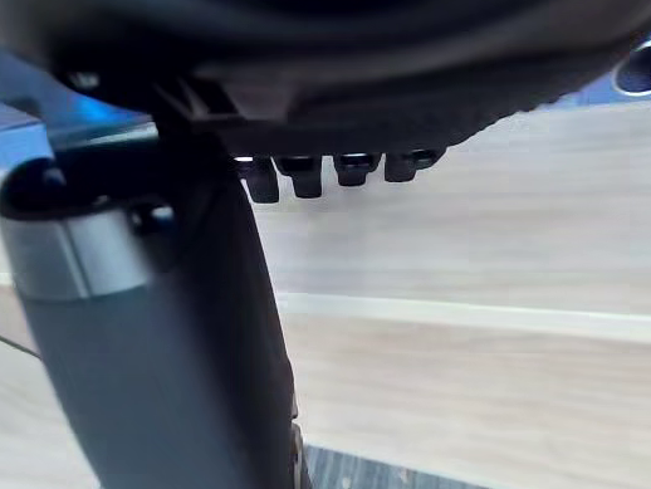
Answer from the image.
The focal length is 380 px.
The spot at pixel (529, 106) — depth?
6.3 cm
Determine whether the spot at pixel (263, 127) is positioned at a distance of less than 3 cm from the camera. Write 1 for yes and 0 for no.
0
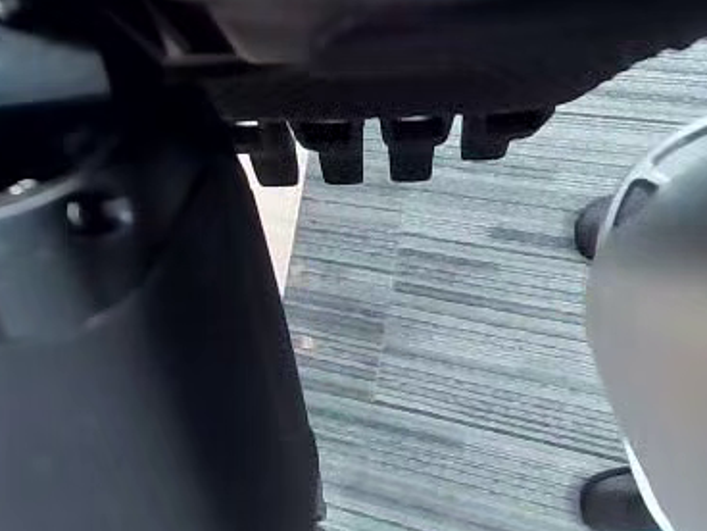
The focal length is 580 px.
The spot at pixel (358, 395) — depth?
61.0 cm
Determine whether the spot at pixel (244, 95) is positioned at a distance of less than 11 cm from the camera. Write 1 for yes and 0 for no.
1
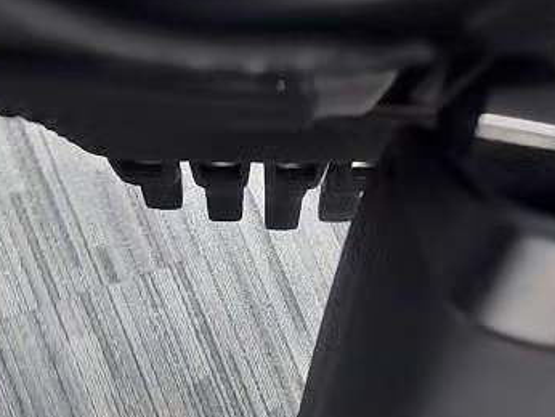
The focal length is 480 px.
The spot at pixel (294, 151) — depth?
7.7 cm
Determine whether the spot at pixel (161, 151) is positioned at a distance of less than 20 cm from the camera. Write 1 for yes and 0 for no.
1
